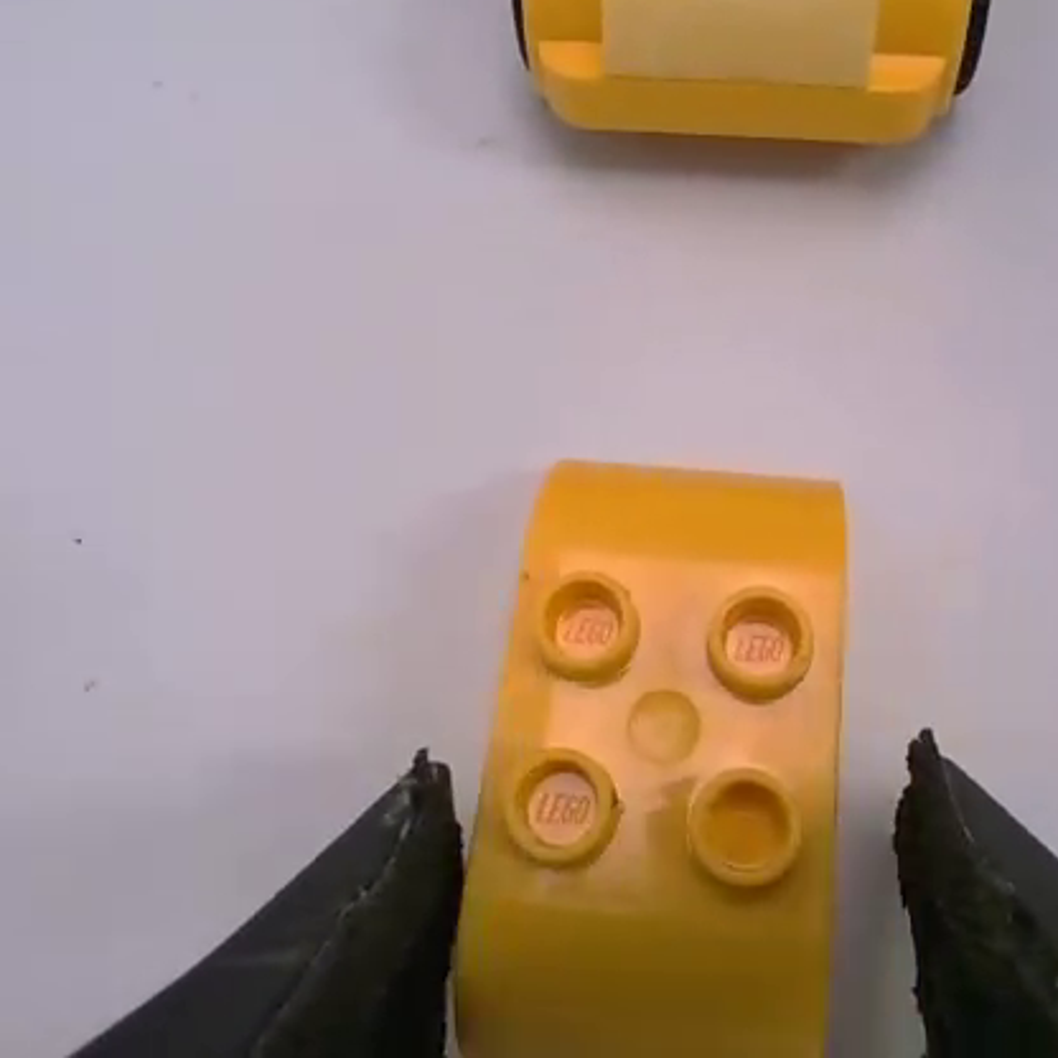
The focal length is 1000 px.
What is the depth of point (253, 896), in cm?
10.5
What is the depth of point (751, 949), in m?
0.080
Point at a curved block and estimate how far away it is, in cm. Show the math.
Location: (662, 728)
Opposite edges: (486, 758), (834, 772)
Size in the image = √((834 - 486)² + (772 - 758)²) = 348 px
Actual size ≈ 3.0 cm
Depth = focal length · actual size / size in the image = 1000 · 3.0 / 348 = 8.6 cm
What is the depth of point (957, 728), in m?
0.109
